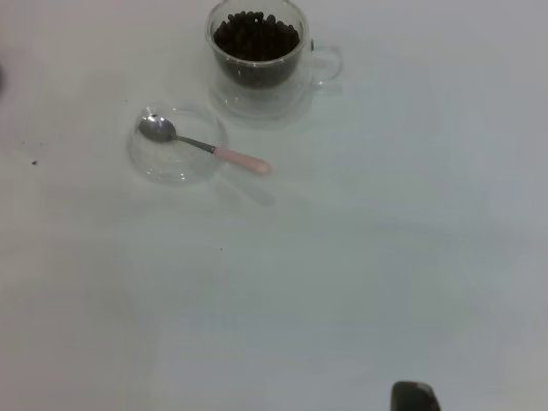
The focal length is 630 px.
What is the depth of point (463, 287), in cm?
51.7
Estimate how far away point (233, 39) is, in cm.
55.2
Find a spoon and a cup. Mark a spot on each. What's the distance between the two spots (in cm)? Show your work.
Spoon: pixel (153, 126), depth ≈ 57.5 cm
Cup: pixel (255, 90), depth ≈ 56.6 cm
Offset in the image plane ≈ 9.8 cm
Depth offset = 57.5 - 56.6 = 0.9 cm
Total distance = √(offset in the image plane² + depth offset²) = √(9.8² + 0.9²) = 9.8 cm
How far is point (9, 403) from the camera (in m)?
0.452
